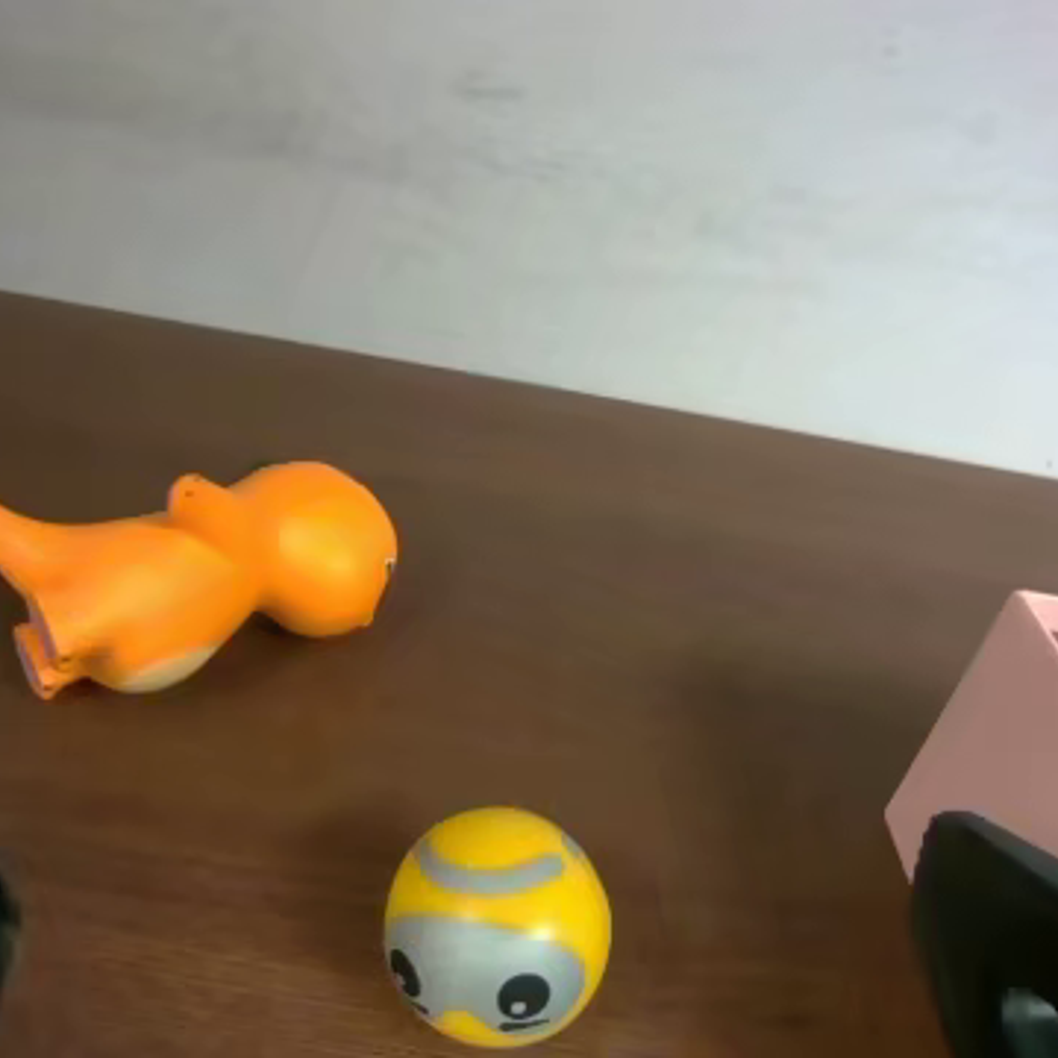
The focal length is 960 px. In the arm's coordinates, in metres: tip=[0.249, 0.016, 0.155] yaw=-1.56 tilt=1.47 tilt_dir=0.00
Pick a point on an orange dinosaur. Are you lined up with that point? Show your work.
Orange dinosaur: at (189, 577)
Where the gripper would land, going straight down: below the image
Gap right in the image ≈ -0.076 m
Gap up in the image ≈ 0.198 m
Image right, in the arm's axes = (cos(yaw), sin(yaw)) = (cos(-1.56), sin(-1.56)) = (0.011, -1.000)
Image up, in the arm's axes = (-sin(yaw), cos(yaw)) = (1.000, 0.011)
Move = gap right × image right + gap up × image up = -0.076 × (0.011, -1.000) + 0.198 × (1.000, 0.011) = (0.197, 0.078) m
Goal = tip + move = (0.249, 0.016) + (0.197, 0.078) = (0.446, 0.094) m
Distance to move = √(0.197² + 0.078²) = 0.212 m
Lined up (within 0.02 m)? 0.212 ≥ 0.02, so no
